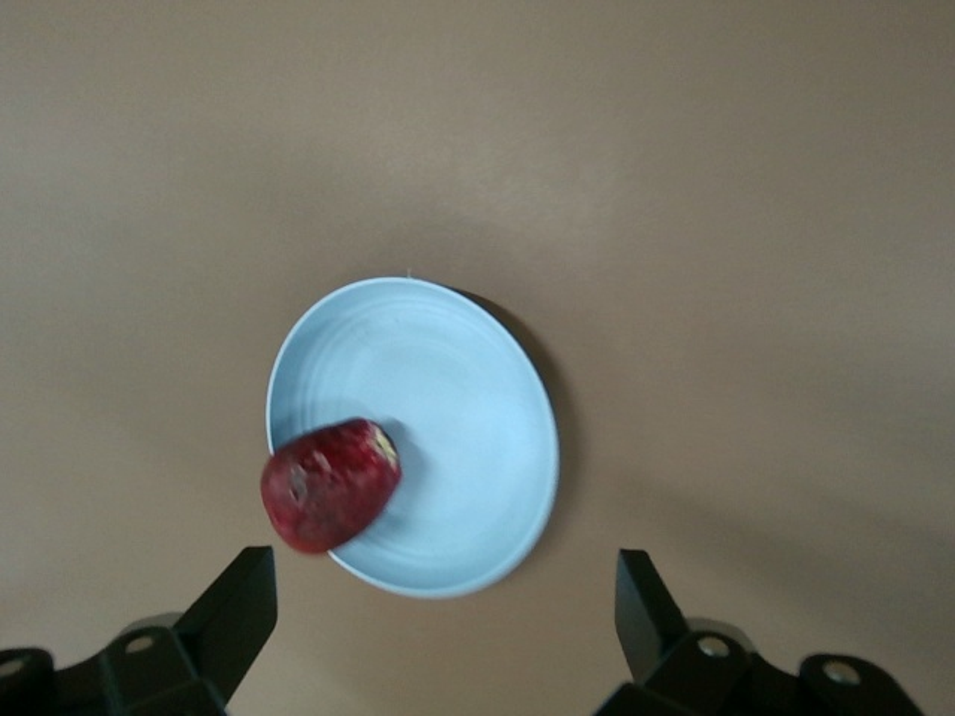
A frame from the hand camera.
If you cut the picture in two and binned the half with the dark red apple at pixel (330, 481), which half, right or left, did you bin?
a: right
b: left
b
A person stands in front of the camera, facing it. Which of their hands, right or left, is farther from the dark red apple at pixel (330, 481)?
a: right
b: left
b
